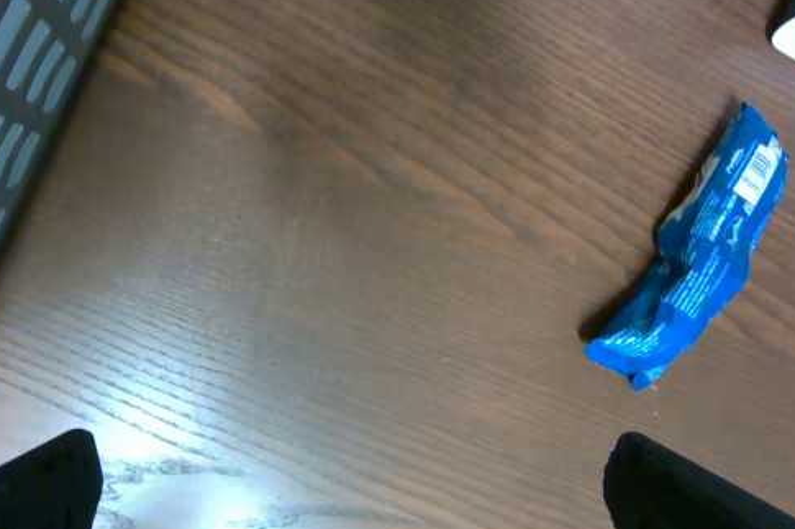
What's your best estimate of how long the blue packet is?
6.5in

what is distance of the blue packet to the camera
11.8in

